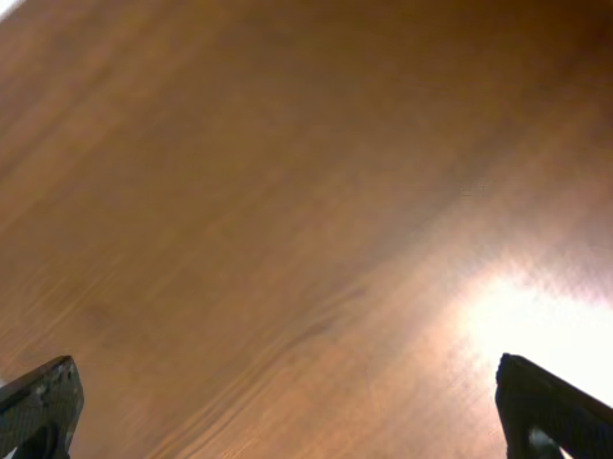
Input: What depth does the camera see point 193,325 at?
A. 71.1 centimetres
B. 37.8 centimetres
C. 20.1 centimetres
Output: B
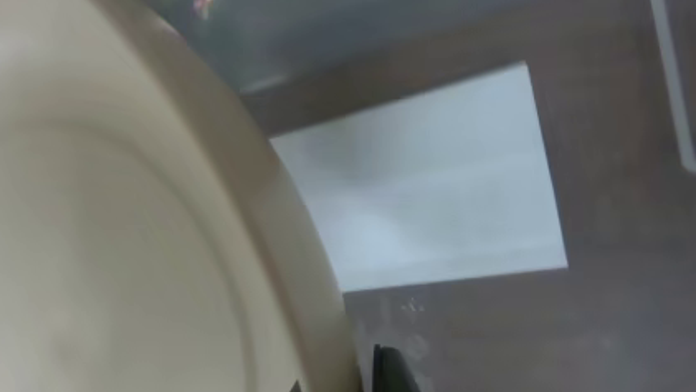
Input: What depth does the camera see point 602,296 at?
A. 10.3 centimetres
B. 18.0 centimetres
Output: B
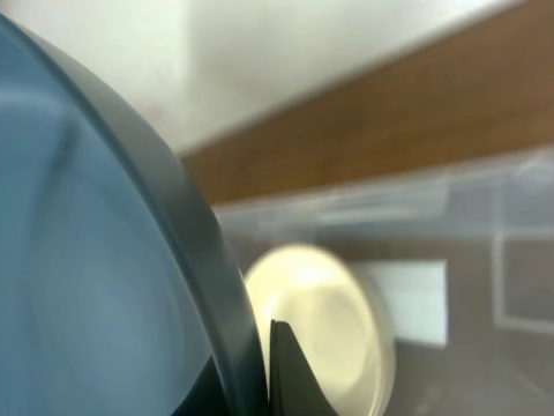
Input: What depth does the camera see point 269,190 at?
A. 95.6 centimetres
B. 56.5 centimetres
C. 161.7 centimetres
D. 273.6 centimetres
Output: B
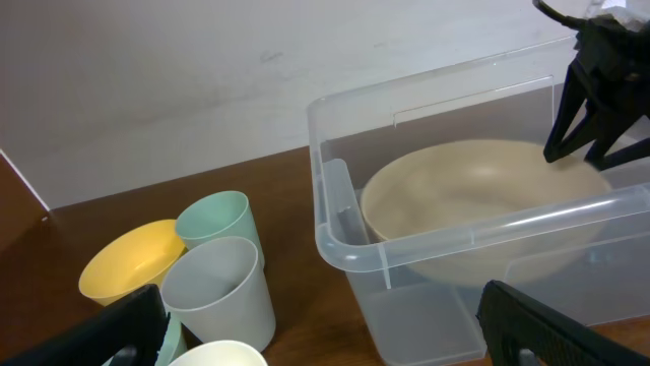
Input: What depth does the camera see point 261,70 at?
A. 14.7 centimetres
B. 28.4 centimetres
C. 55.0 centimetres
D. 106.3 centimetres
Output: C
